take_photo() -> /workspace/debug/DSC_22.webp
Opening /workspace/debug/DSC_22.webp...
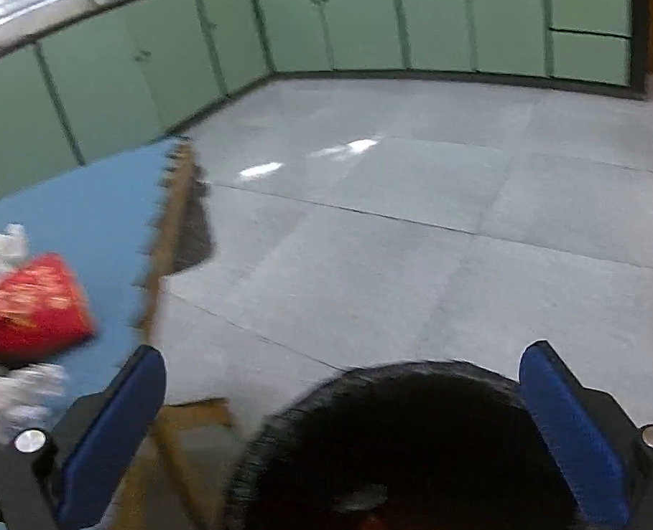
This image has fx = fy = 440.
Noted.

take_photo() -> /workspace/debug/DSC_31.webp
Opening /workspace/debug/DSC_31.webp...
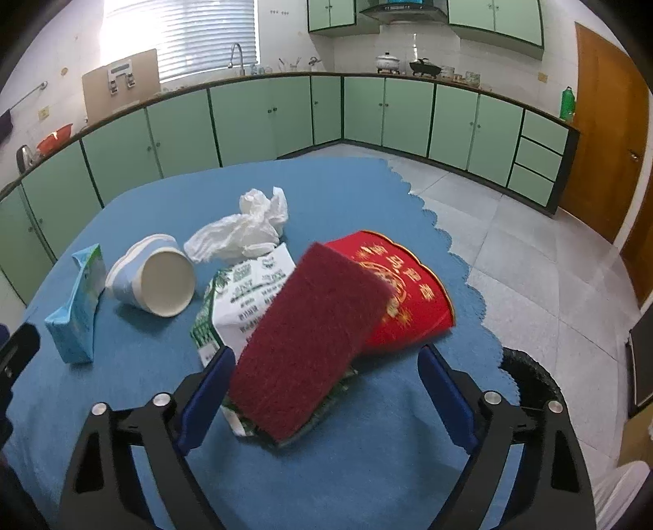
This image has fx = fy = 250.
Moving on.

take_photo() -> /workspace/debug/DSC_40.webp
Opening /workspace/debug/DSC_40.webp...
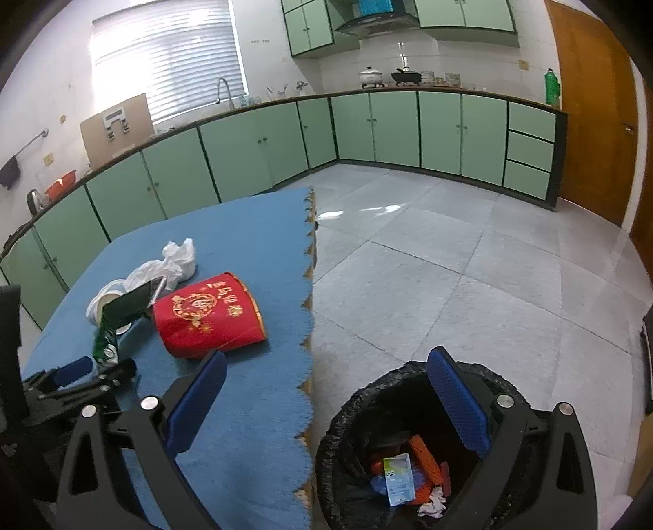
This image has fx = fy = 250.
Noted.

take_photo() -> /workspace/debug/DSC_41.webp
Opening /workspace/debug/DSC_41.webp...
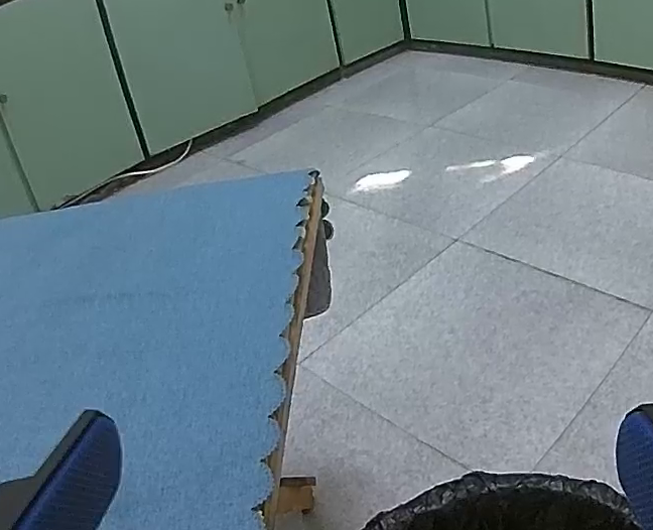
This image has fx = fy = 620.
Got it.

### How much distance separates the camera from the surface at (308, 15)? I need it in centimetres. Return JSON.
{"result_cm": 234}

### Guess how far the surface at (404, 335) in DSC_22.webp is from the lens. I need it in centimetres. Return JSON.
{"result_cm": 89}

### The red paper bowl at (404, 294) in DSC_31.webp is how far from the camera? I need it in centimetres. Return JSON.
{"result_cm": 13}

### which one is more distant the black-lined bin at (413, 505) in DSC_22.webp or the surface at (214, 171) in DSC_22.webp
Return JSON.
{"result": "surface at (214, 171) in DSC_22.webp"}

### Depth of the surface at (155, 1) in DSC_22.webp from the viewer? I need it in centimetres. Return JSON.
{"result_cm": 179}

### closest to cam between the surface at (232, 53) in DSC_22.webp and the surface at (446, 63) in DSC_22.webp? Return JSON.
{"result": "surface at (446, 63) in DSC_22.webp"}

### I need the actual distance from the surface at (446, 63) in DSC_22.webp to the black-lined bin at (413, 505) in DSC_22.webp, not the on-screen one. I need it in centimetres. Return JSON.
{"result_cm": 201}

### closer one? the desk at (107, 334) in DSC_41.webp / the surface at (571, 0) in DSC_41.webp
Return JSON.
{"result": "desk at (107, 334) in DSC_41.webp"}

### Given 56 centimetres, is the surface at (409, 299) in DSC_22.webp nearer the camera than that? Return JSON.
{"result": false}

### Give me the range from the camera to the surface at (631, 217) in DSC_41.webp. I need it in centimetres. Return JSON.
{"result_cm": 135}

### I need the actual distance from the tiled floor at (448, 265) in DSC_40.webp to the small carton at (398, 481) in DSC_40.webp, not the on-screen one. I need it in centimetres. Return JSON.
{"result_cm": 88}

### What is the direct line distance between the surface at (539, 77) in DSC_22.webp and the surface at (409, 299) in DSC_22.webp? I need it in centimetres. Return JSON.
{"result_cm": 145}

